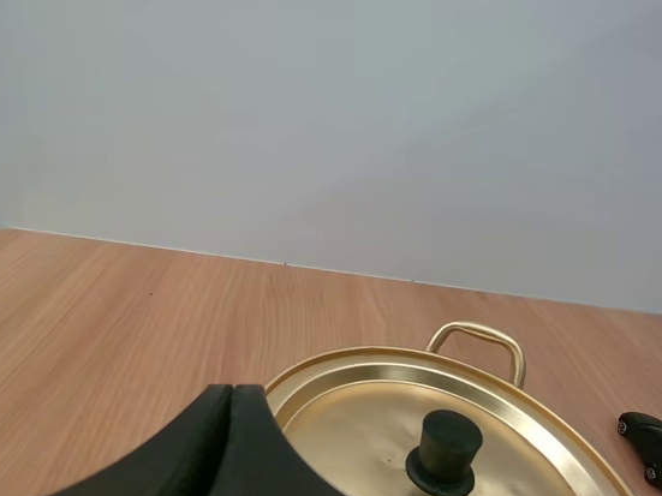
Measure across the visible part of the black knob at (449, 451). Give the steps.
Real span ≈ 3.3 cm
Edge pixels: (431, 493), (465, 416)
Span in the image = √((465 − 431)² + (493 − 416)²) = 84 px
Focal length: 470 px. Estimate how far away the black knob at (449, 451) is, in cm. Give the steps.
Distance from the camera = focal length × real span ÷ span in the image = 470 × 3.3 ÷ 84 = 18.5 cm
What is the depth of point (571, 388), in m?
0.374
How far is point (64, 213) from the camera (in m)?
0.489
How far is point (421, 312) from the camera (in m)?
0.449
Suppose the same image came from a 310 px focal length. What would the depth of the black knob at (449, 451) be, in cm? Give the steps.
Distance from the camera = focal length × real span ÷ span in the image = 310 × 3.3 ÷ 84 = 12.2 cm
